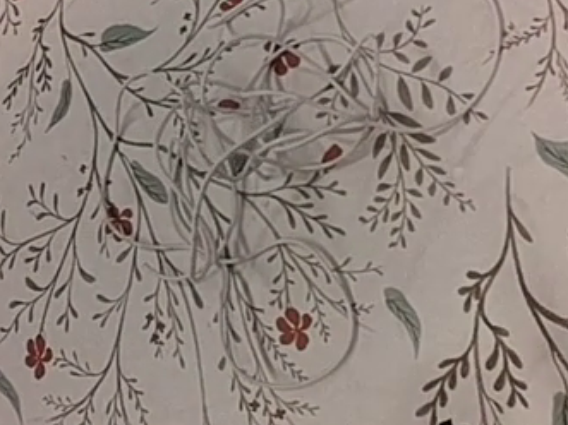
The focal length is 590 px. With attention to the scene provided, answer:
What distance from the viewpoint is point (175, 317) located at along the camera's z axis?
0.221m

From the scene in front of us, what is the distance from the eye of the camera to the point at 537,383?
0.170m

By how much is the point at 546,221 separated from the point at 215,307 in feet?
0.398

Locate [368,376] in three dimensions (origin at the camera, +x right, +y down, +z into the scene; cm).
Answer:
(2.8, 5.5, 19.1)

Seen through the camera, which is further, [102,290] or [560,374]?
[102,290]

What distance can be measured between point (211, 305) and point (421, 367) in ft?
0.261

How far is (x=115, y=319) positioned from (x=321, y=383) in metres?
0.090

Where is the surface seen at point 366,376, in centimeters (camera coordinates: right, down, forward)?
(2.7, 5.5, 19.1)

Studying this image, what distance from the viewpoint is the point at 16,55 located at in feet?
0.935

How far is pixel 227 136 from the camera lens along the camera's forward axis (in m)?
0.227

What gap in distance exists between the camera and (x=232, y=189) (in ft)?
0.726

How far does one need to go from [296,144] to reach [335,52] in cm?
3.9

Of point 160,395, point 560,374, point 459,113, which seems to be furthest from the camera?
point 160,395

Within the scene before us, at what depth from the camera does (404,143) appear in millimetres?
201

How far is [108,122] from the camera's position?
0.823ft

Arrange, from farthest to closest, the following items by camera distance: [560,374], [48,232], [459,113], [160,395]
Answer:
[48,232] → [160,395] → [459,113] → [560,374]

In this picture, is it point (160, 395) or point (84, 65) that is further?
point (84, 65)

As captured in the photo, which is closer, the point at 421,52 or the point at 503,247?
the point at 503,247

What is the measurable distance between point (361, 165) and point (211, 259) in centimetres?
6.6

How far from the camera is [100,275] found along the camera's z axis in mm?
238

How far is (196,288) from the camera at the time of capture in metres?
0.220

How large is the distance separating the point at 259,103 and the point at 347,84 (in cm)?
3.5

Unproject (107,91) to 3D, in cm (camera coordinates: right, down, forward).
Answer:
(-8.1, -5.4, 25.5)
